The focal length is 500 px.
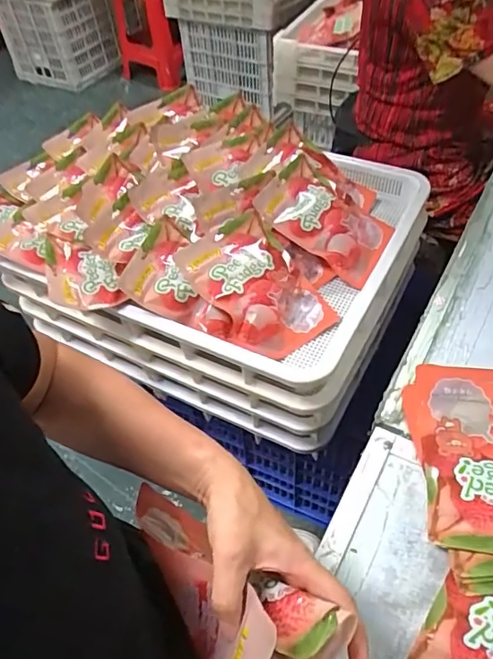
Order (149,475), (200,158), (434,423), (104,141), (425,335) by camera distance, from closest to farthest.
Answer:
1. (149,475)
2. (434,423)
3. (425,335)
4. (200,158)
5. (104,141)

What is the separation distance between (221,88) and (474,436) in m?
2.003

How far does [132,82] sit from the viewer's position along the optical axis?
102.38 inches

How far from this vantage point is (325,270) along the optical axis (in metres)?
0.789

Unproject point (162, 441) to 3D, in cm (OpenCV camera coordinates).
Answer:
(-7.0, 9.4, 42.0)

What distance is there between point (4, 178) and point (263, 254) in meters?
0.488

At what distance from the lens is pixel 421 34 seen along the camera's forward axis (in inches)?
32.25

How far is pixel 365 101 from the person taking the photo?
100.7cm

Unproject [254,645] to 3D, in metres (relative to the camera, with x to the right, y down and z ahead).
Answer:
(0.005, 0.194, 0.302)

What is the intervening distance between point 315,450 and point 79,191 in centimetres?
56.4

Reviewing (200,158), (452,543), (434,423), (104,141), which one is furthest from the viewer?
(104,141)

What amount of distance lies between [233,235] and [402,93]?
0.459 metres

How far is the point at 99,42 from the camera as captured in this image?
95.51 inches

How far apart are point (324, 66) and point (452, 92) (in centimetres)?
56.3

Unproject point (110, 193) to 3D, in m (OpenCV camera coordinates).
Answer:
(-0.217, -0.216, 0.813)

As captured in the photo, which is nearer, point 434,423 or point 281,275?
point 434,423

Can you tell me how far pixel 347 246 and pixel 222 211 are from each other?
20.1 centimetres

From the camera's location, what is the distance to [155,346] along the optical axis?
0.767 metres

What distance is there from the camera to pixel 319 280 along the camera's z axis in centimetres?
80.1

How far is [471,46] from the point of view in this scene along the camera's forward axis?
773 millimetres

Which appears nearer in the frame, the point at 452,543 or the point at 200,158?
the point at 452,543

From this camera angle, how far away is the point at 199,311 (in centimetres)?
71.1

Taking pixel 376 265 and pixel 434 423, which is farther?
pixel 376 265
